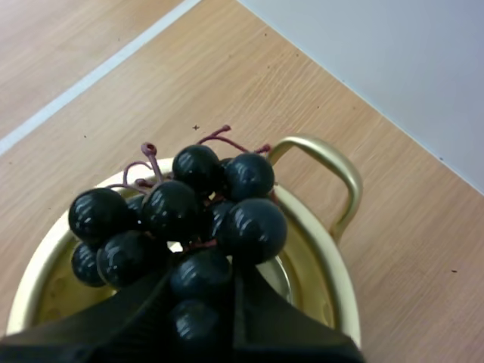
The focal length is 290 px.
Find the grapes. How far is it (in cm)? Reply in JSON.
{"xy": [181, 218], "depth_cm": 10.4}
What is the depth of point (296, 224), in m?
0.148
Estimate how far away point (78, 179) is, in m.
0.236
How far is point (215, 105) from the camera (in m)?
0.249
